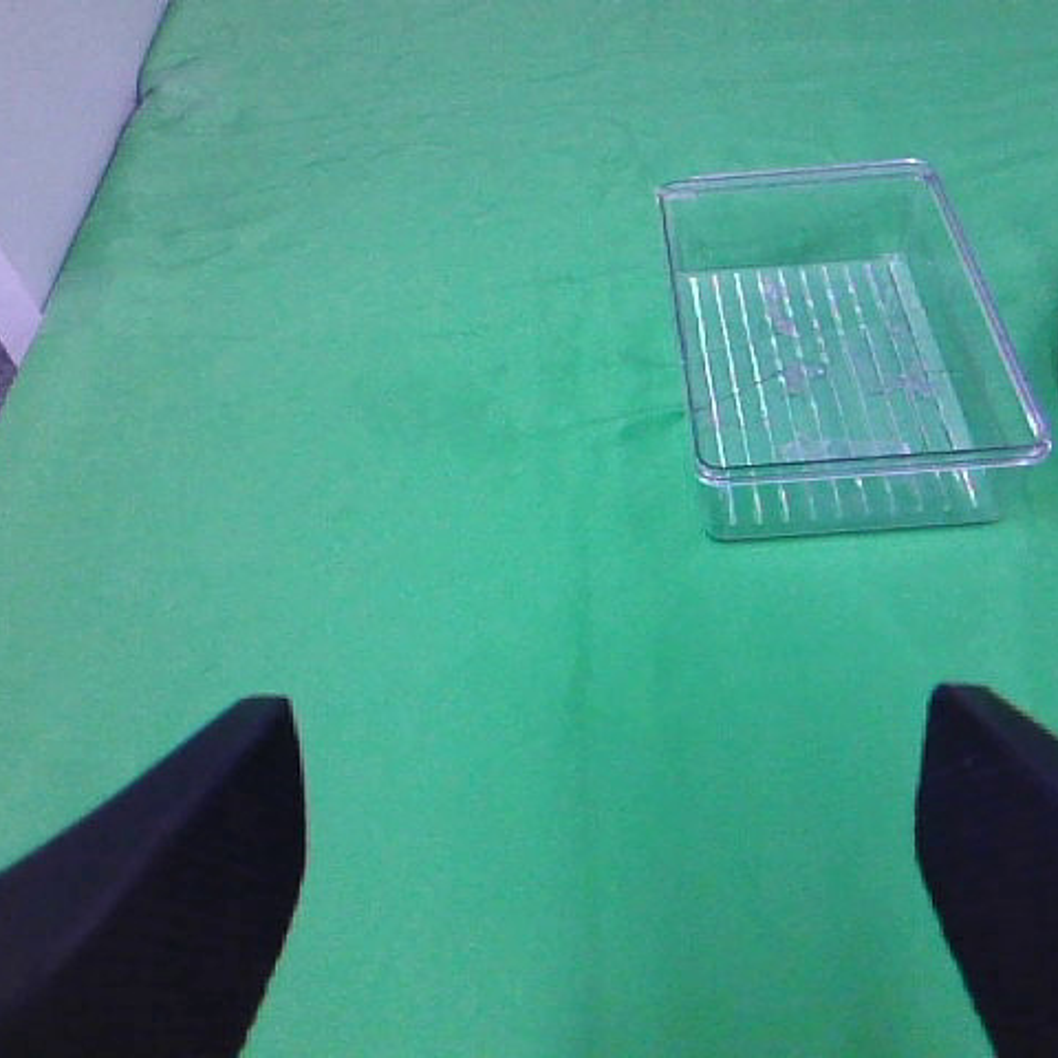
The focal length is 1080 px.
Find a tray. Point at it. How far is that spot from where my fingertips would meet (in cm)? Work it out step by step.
Where the fingertips would meet: pixel (605, 766), depth ≈ 12.1 cm
Tray: pixel (1008, 397), depth ≈ 43.6 cm
Forward = object depth − fingertip depth = 43.6 − 12.1 = 31.5 cm
Right of the fingertips ≈ 16.1 cm
Down from the fingertips ≈ -6.5 cm
Total distance = √(forward² + right² + down²) = √(31.5² + 16.1² + (-6.5)²) = 36.0 cm
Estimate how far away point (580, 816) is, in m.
0.372
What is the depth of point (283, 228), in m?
0.597
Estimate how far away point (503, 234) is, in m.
0.585
